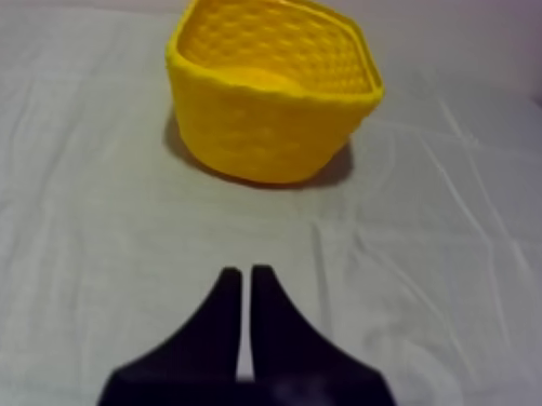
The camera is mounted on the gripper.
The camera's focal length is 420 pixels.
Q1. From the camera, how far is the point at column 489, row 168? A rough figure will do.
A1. 0.48 metres.

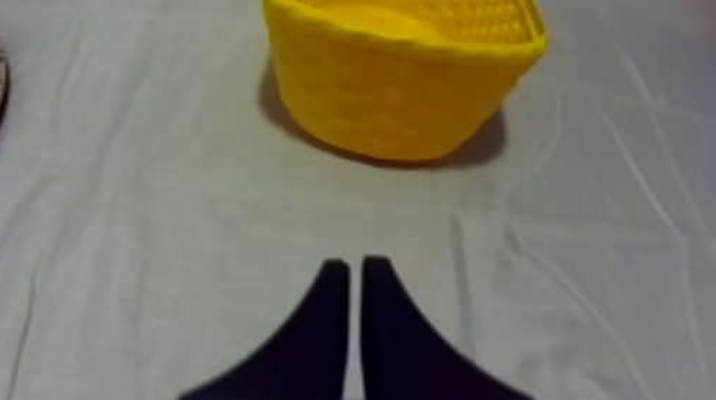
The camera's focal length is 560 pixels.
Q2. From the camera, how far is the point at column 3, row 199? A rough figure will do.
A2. 0.29 metres.

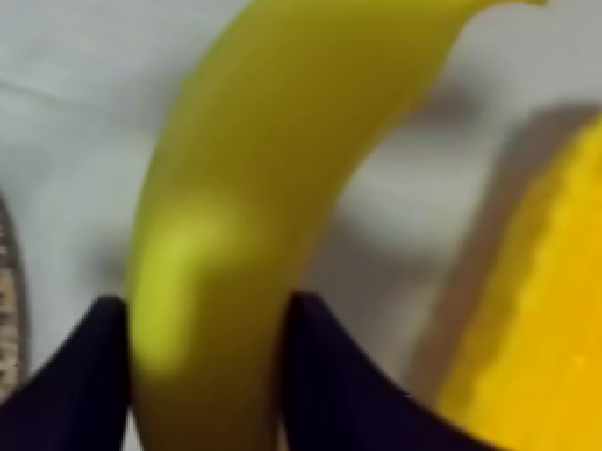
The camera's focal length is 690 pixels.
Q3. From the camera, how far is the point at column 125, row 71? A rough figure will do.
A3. 0.34 metres.

